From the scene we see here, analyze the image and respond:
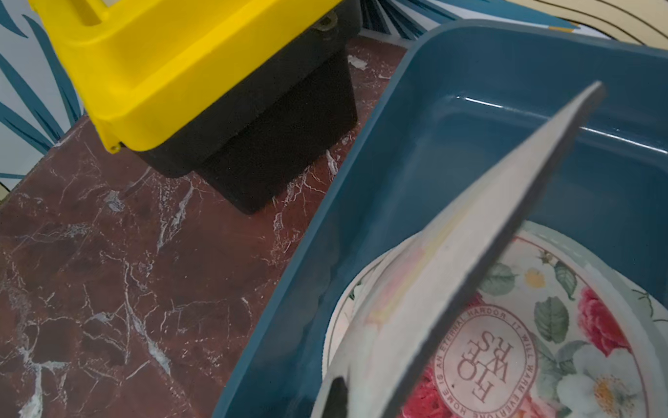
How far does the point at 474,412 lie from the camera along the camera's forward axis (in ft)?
0.63

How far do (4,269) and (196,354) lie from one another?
24.7 centimetres

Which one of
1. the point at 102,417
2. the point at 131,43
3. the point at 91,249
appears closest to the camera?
the point at 131,43

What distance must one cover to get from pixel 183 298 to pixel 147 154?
0.15 metres

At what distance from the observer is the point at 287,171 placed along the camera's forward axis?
298mm

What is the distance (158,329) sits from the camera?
0.29m

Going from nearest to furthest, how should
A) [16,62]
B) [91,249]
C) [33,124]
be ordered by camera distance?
[91,249] < [16,62] < [33,124]

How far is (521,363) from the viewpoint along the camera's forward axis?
0.20m

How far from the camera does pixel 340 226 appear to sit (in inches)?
9.25

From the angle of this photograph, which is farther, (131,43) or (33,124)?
(33,124)

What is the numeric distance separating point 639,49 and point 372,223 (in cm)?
21.7

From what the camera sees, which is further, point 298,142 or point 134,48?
point 298,142

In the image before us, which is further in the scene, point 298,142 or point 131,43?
point 298,142

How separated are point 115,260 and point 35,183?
0.556ft

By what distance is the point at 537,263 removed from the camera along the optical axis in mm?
218

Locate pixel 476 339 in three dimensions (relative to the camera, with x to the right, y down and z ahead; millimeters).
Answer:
(92, 78, 208)

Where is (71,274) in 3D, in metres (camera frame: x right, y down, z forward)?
(-0.255, 0.059, 0.335)

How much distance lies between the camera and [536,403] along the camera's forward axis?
0.19 m

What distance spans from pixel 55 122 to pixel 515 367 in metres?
0.60

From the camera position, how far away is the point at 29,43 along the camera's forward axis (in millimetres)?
421

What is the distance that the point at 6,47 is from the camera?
15.97 inches

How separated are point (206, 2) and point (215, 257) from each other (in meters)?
0.20

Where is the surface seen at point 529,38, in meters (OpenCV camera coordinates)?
(0.148, -0.119, 0.238)
